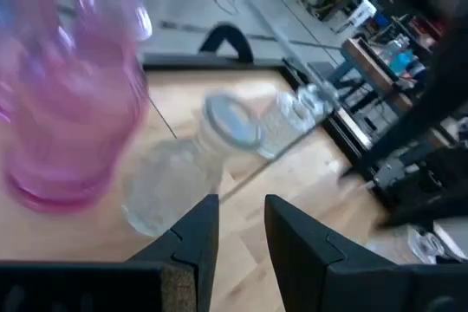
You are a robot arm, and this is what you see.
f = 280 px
Is the separation between the pink vase at <71, 95> and the tool tip below 5 cm?

Nope

